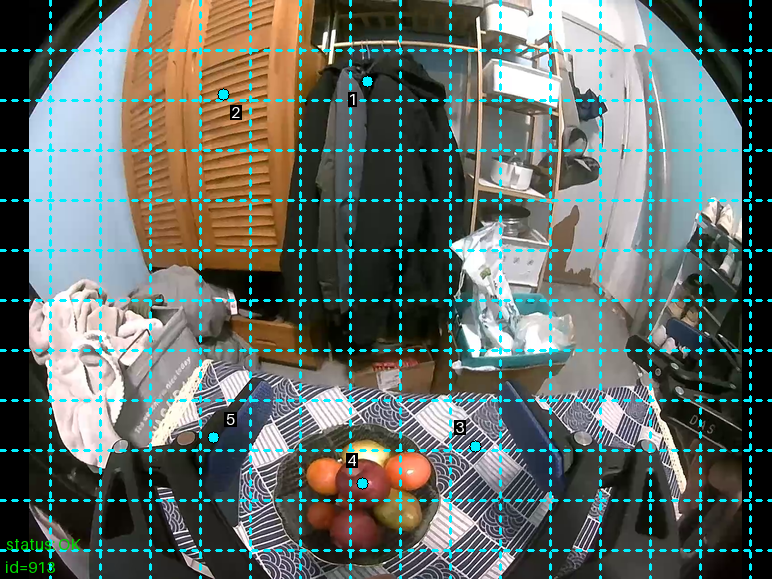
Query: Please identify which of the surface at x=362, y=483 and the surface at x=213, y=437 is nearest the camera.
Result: The surface at x=213, y=437
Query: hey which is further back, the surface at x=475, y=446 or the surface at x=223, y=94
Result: The surface at x=223, y=94
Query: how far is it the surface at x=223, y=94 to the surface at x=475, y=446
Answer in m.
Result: Approx. 1.023 m
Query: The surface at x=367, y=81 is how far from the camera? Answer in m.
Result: Approx. 0.518 m
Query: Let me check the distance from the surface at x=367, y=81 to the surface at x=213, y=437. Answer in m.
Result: Approx. 0.742 m
